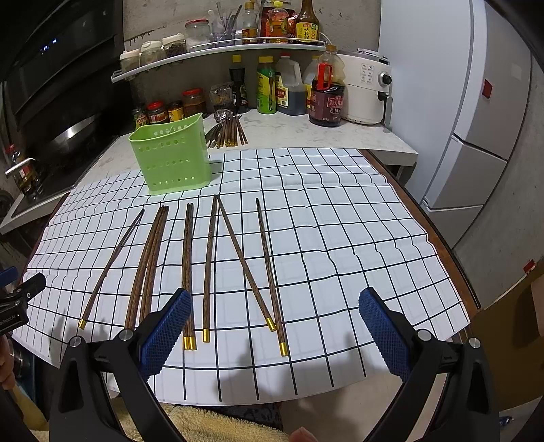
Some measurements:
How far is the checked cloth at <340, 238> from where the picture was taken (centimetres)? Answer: That's 30.7 centimetres.
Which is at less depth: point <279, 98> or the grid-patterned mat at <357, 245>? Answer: I'd say the grid-patterned mat at <357, 245>.
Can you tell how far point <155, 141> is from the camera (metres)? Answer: Approximately 0.301 metres.
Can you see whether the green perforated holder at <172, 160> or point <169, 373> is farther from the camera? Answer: The green perforated holder at <172, 160> lies farther out.
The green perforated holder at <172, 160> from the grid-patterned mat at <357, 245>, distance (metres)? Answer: roughly 0.352 metres
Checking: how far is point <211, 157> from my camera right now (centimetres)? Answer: Point <211, 157> sits about 48.1 centimetres away.
